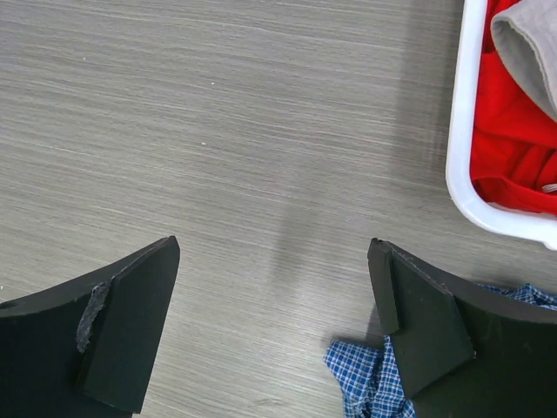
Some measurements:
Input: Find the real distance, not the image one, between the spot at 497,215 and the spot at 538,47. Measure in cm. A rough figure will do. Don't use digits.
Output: Ten centimetres.
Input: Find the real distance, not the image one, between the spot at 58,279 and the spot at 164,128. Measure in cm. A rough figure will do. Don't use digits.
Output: Nineteen centimetres.
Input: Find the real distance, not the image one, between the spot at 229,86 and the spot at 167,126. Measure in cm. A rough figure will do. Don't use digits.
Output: Eight centimetres.
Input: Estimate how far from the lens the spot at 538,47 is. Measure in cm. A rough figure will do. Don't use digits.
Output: Nineteen centimetres.
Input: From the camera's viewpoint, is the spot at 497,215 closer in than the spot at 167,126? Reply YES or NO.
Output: YES.
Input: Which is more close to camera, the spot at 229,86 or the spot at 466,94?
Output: The spot at 466,94.
